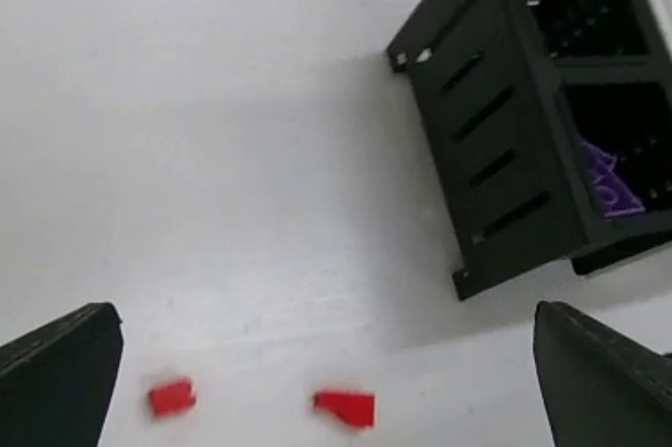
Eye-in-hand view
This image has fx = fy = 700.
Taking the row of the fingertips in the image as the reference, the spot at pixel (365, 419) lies below it.
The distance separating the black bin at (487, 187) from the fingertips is 283 mm.
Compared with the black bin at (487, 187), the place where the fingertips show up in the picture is lower.
